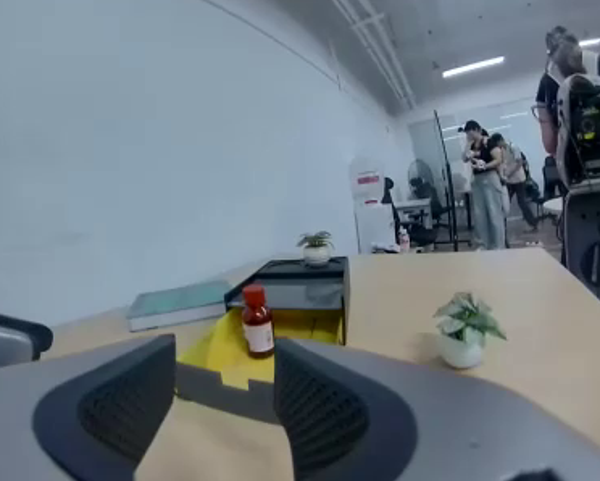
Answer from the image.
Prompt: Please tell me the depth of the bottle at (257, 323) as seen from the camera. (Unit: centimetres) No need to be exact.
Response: 34 centimetres

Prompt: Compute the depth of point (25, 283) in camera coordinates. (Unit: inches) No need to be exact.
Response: 14 inches

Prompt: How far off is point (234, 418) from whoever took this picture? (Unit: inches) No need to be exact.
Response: 9 inches

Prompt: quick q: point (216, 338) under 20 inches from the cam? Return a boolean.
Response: true

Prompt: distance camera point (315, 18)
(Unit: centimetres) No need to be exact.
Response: 229 centimetres

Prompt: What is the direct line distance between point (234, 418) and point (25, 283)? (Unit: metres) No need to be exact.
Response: 0.62 metres

